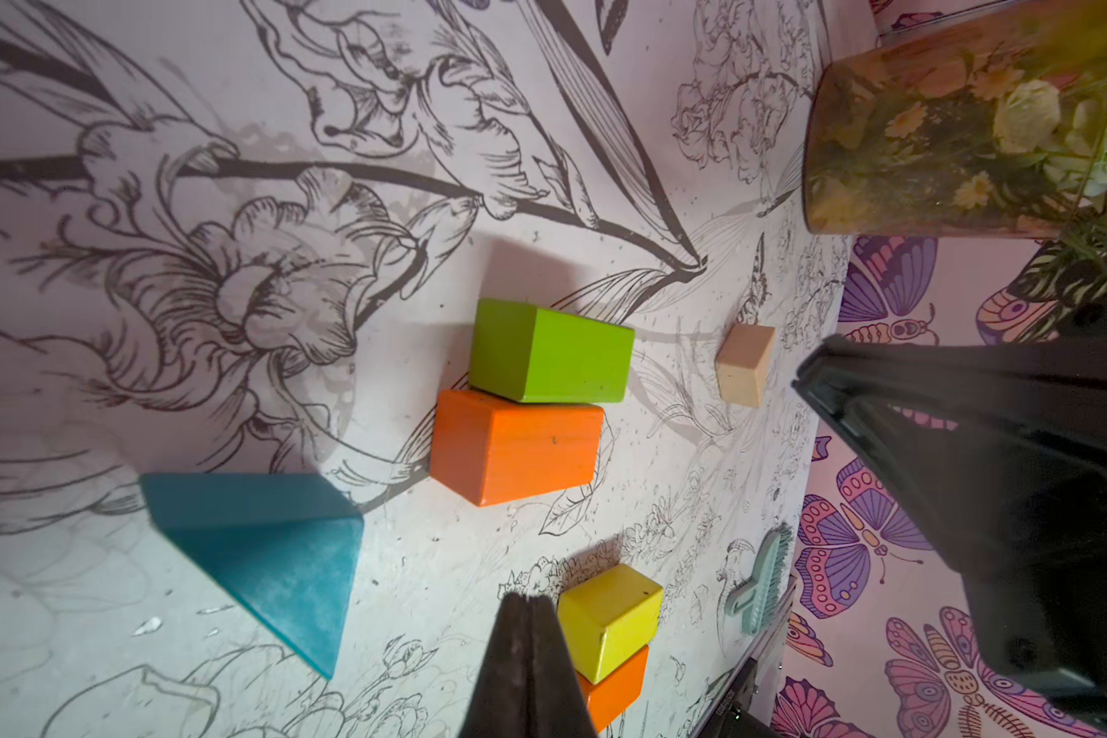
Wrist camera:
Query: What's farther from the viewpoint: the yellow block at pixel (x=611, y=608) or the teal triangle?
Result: yellow block
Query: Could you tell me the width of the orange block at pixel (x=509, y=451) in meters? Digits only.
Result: 0.030
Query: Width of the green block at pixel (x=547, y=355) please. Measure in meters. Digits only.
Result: 0.029
